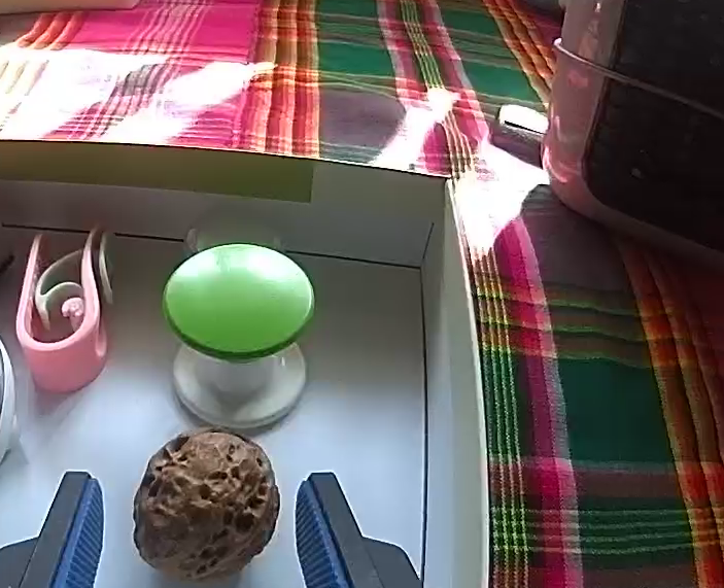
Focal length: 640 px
(1) Okay, point x=506, y=352 versus point x=549, y=219: which one's closer to the camera?
Solution: point x=506, y=352
(2) How far are point x=177, y=193 and point x=98, y=209 from each other? In centimetres, please.
Solution: 2.7
(3) Looking at this photo, is point x=236, y=65 or point x=558, y=84 farther from where the picture was taken?
Solution: point x=236, y=65
(4) Point x=28, y=371: more than 20 centimetres from the lens or not? Answer yes or no.
Solution: no
(5) Say how far point x=236, y=65 is from point x=549, y=219. In centimetres, please.
Solution: 15.7
